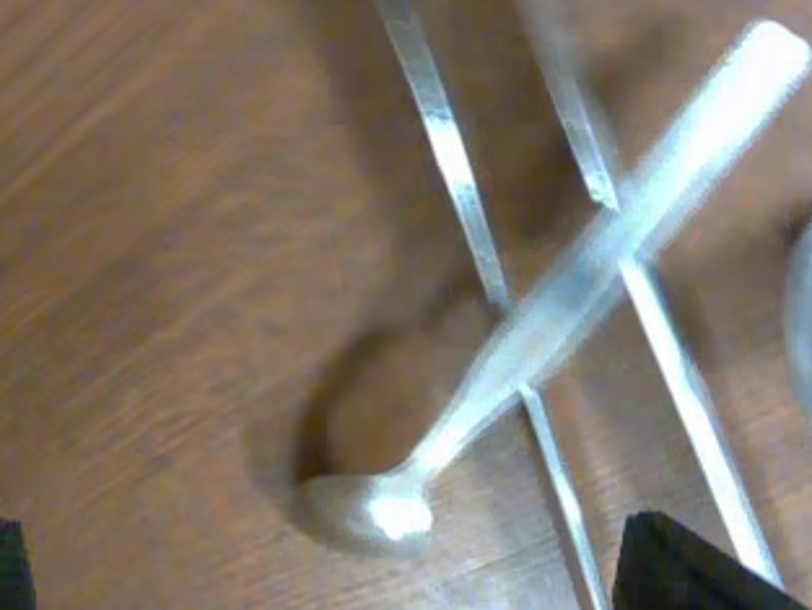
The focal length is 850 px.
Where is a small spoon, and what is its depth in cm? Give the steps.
Location: (364, 507)
Opposite edges: (336, 541), (811, 55)
Span in pixels = √((811 − 336)² + (541 − 55)²) = 680 px
True span ≈ 13.6 cm
Depth = focal length × true span ÷ span in pixels = 850 × 13.6 ÷ 680 = 17.0 cm
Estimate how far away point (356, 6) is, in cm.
15.6
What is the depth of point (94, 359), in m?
0.19
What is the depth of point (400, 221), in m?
0.17
